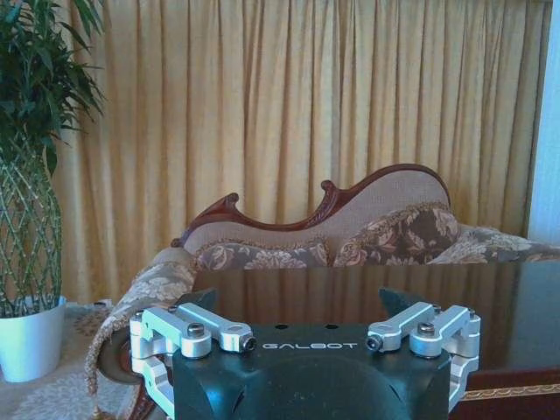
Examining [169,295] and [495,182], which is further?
[495,182]

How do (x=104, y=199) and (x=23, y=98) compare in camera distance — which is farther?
(x=104, y=199)

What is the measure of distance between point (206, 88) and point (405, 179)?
1.463 m

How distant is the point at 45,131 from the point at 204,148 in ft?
3.216

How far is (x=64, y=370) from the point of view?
177.9 cm

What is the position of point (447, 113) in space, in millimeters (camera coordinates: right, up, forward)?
(1309, 794, 2698)

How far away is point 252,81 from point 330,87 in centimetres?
55.9

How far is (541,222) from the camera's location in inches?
93.01

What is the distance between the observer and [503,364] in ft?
1.499

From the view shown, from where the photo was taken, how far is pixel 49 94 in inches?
61.44

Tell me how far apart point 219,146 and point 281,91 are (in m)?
0.593

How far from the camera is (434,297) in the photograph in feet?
2.169

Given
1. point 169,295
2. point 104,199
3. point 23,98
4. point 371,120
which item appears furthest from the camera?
point 371,120

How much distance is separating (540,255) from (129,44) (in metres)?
2.587

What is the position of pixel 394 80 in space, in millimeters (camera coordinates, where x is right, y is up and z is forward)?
(858, 1012, 2608)

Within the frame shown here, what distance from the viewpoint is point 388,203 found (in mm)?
2038

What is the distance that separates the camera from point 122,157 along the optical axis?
92.36 inches

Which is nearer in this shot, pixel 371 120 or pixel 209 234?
pixel 209 234

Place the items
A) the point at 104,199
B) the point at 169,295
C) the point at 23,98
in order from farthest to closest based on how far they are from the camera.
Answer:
1. the point at 104,199
2. the point at 23,98
3. the point at 169,295

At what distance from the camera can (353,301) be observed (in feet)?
2.135

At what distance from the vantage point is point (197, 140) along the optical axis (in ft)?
7.945

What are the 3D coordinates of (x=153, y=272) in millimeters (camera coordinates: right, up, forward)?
(-545, -249, 1470)

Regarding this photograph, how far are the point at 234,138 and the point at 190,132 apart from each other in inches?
12.27
